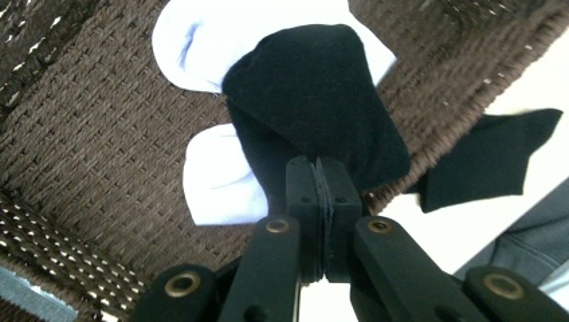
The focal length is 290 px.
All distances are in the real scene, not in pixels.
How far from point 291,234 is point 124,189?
0.25m

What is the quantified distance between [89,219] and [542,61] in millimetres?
456

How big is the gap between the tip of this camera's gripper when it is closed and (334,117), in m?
0.05

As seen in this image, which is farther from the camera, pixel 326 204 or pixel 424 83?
pixel 424 83

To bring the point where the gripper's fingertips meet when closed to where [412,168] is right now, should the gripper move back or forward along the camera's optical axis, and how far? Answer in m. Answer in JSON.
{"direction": "forward", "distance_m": 0.051}

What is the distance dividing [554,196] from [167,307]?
1.758 ft

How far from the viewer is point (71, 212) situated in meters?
0.27

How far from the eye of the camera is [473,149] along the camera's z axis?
11.09 inches

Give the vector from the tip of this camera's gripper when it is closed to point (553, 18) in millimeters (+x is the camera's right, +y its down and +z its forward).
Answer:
(133, -84, 41)

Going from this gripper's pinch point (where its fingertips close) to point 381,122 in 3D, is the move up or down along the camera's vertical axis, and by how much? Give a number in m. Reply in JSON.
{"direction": "up", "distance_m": 0.029}

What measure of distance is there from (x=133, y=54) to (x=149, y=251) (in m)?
0.18

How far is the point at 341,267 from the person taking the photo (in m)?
0.08

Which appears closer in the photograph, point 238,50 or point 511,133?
point 238,50

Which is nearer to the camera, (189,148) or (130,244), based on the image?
(189,148)

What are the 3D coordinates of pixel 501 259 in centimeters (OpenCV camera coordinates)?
(32.2, 14.6, 42.9)

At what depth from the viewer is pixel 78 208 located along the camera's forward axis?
10.57 inches

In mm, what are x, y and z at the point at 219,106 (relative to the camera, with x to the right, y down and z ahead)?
(-58, -49, 260)

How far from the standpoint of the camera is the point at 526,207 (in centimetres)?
31.1

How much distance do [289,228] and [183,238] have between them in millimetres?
241

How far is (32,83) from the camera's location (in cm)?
24.1

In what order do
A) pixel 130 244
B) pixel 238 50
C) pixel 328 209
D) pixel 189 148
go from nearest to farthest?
1. pixel 328 209
2. pixel 238 50
3. pixel 189 148
4. pixel 130 244

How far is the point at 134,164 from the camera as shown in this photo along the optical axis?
26.4cm

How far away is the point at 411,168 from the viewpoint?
164 millimetres

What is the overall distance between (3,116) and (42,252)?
0.12 metres

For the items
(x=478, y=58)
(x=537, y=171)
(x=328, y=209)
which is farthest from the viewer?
(x=537, y=171)

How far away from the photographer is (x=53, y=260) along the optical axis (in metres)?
0.23

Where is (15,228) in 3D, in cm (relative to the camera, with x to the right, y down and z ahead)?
(-21.7, 5.5, 23.4)
